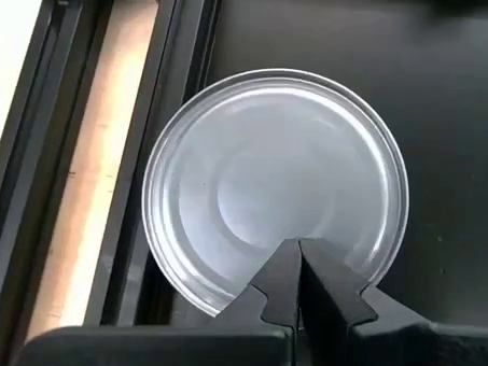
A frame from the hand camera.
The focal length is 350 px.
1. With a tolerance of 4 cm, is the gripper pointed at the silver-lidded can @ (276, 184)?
yes
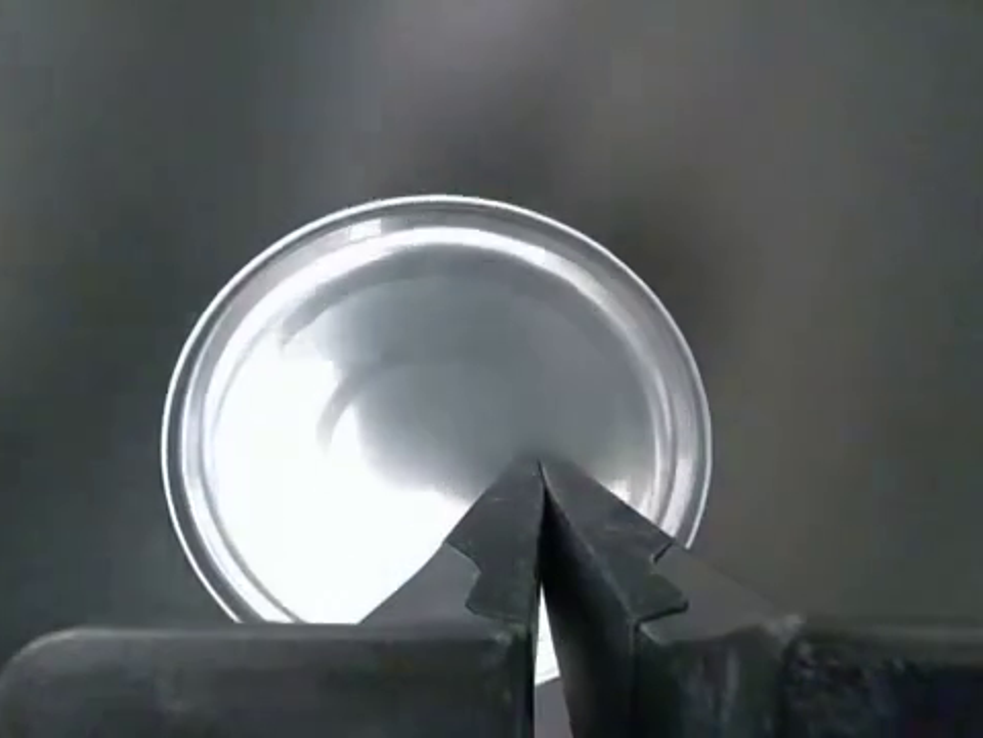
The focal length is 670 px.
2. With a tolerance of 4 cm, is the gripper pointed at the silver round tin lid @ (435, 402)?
yes
